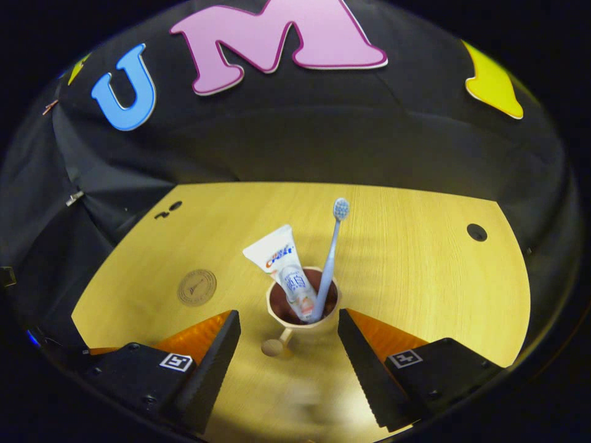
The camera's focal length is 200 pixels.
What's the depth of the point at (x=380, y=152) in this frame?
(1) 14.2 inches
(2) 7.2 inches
1
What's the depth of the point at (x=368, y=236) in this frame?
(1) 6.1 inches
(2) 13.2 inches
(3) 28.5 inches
2
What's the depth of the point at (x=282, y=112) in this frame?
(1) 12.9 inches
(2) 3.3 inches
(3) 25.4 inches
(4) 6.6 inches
1
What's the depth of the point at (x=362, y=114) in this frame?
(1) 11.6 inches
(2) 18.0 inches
1
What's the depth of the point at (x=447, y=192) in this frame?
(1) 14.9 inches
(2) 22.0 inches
1
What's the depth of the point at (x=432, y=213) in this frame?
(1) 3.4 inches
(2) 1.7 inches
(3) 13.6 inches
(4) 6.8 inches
3
